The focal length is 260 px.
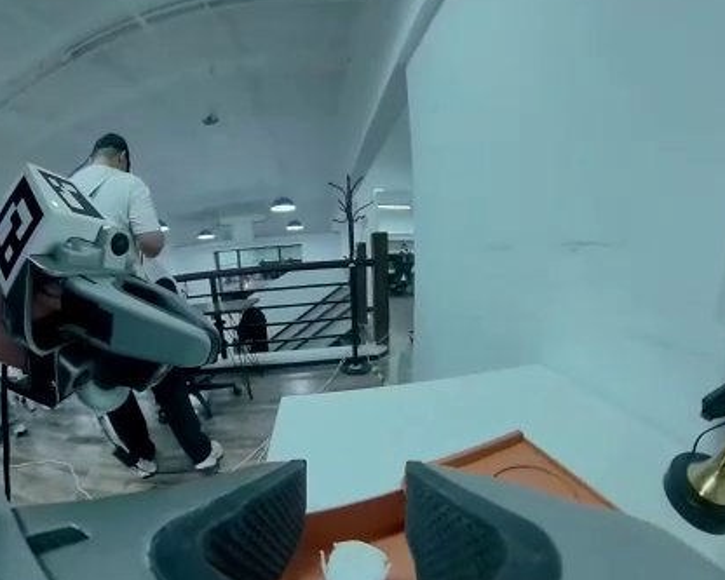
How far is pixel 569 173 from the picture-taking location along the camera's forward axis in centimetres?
48.3

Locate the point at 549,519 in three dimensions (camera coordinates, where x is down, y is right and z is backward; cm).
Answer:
(5.8, 5.1, -4.5)

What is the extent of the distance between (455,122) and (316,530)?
123.9 centimetres

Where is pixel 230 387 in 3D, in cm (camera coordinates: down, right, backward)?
(88.3, -123.4, -216.9)

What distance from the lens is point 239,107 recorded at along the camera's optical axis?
2.88 metres

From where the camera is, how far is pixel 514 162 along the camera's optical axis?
658 millimetres

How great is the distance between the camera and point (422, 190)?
133.4 centimetres

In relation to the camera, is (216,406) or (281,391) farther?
(281,391)

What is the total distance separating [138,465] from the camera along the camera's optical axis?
41.57 inches

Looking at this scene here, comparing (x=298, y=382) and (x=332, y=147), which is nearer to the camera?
(x=298, y=382)

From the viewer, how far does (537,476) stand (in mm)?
173

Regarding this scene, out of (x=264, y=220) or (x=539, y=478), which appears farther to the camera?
(x=264, y=220)

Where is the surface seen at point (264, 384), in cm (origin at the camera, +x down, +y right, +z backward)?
(87.9, -94.3, -228.9)

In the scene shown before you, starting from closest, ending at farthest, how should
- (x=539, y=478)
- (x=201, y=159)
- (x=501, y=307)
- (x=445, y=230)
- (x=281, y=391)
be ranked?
(x=539, y=478), (x=501, y=307), (x=445, y=230), (x=281, y=391), (x=201, y=159)

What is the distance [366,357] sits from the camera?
273.8 cm

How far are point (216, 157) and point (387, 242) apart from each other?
120.89 inches

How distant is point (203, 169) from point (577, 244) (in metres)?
4.84

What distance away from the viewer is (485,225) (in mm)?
825

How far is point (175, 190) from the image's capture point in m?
4.02

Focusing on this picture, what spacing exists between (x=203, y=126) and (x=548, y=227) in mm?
4092

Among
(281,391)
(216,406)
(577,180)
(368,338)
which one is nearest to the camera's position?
(577,180)

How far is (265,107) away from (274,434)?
384.6 cm

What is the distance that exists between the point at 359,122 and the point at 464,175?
6.589ft
